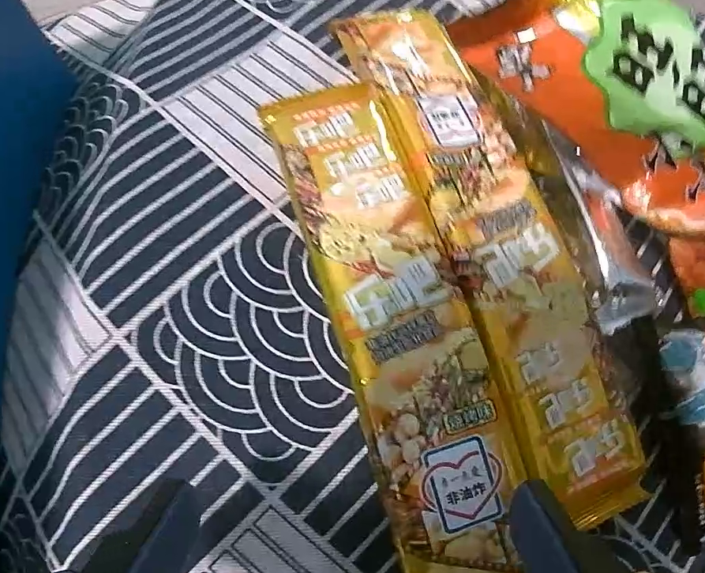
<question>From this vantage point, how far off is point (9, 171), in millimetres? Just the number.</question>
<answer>168</answer>
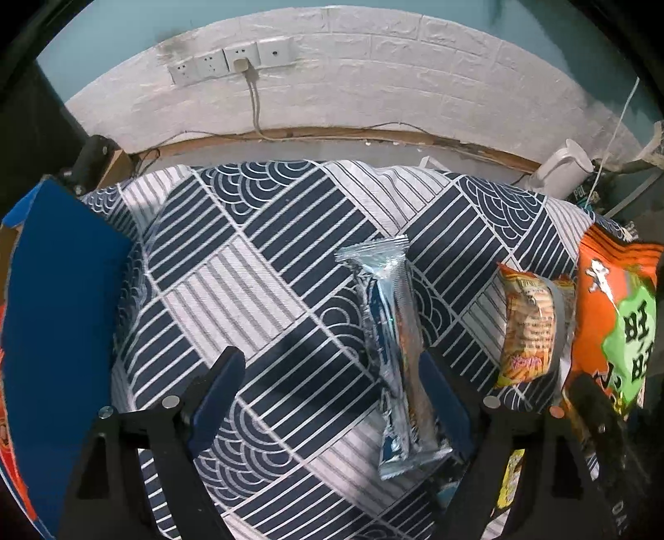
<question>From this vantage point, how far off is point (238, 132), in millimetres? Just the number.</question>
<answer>666</answer>
